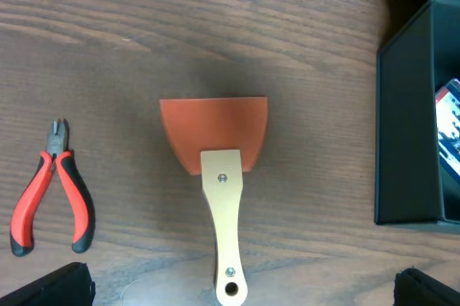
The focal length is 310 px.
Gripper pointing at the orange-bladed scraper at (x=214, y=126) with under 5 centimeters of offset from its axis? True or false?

true

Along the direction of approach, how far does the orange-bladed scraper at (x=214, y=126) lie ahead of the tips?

approx. 193 millimeters

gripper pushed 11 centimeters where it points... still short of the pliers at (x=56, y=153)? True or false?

true

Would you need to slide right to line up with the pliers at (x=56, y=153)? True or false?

false

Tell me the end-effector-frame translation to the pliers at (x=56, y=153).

left by 152 millimeters, then down by 24 millimeters, then forward by 160 millimeters

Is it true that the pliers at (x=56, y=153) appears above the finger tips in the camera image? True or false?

true

